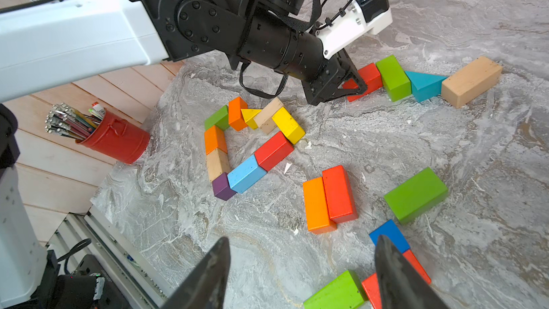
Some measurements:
Operator: Relative to where the hand is now, is the green block located at (422, 190) left or right?
Robot: The green block located at (422, 190)? right.
Operator: Does the tan block located at (476, 77) appear on the left or right relative to the tool tip?
Robot: Looks like right.
Operator: Is the red block located at (278, 147) at a distance of less than 200 mm from the tips of the gripper fingers? (Y/N)
Robot: N
Operator: what sideways move puts the gripper in line with the purple cube located at (222, 189)?
Robot: Probably 137 mm to the left.
Operator: Would the purple cube located at (222, 189) remain out ahead of the end effector after it moves 430 mm forward? (Y/N)
Robot: N
